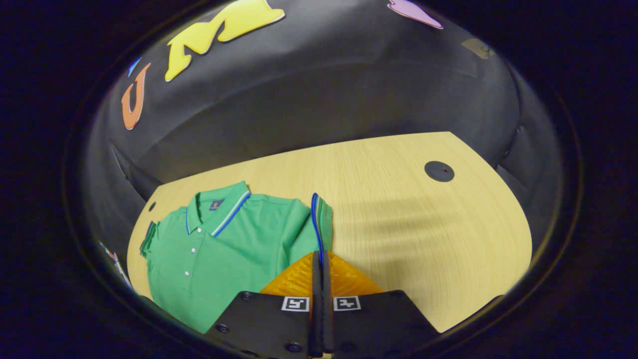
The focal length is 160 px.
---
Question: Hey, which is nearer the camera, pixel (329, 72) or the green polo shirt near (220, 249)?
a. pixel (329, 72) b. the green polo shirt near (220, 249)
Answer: b. the green polo shirt near (220, 249)

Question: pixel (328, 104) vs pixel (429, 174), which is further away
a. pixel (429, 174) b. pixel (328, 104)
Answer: b. pixel (328, 104)

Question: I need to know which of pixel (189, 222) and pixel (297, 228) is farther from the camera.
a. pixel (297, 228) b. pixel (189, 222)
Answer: b. pixel (189, 222)

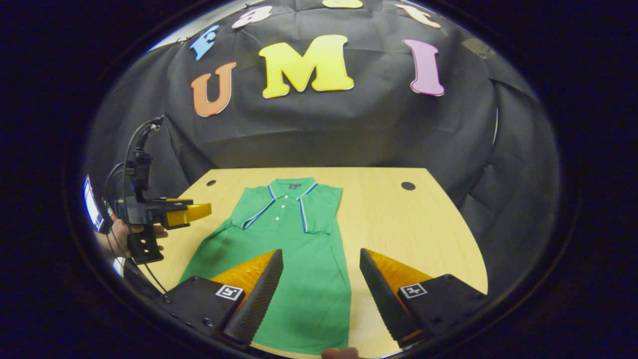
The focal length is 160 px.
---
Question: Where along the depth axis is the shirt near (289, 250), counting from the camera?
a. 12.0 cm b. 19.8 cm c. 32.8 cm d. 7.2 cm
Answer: c. 32.8 cm

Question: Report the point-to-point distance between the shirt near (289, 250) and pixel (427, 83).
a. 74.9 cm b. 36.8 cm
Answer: a. 74.9 cm

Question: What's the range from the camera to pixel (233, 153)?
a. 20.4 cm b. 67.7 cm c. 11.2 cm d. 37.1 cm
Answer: b. 67.7 cm

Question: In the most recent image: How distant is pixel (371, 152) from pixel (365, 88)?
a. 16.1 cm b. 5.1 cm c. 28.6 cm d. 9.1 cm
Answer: c. 28.6 cm

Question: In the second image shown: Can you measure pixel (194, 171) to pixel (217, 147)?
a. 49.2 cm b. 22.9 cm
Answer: b. 22.9 cm

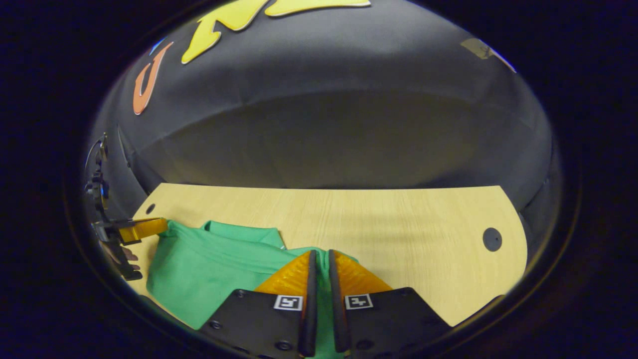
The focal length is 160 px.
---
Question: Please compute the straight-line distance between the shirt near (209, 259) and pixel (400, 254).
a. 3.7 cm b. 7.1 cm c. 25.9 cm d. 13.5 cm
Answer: c. 25.9 cm

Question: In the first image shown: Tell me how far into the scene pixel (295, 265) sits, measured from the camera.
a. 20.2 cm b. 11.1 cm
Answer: b. 11.1 cm

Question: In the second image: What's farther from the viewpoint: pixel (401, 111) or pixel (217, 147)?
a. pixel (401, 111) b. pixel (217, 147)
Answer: b. pixel (217, 147)

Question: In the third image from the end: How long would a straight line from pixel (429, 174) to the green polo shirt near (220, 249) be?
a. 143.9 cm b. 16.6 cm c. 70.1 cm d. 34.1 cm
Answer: d. 34.1 cm

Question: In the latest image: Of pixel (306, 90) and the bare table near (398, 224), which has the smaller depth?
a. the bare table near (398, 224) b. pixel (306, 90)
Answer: b. pixel (306, 90)

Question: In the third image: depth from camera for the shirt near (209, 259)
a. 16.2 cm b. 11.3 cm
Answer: a. 16.2 cm

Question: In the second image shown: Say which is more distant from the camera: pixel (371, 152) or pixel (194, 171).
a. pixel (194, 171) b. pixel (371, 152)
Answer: a. pixel (194, 171)

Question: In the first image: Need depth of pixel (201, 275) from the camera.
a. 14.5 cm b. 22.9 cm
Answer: a. 14.5 cm

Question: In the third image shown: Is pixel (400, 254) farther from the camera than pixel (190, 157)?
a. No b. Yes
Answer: a. No

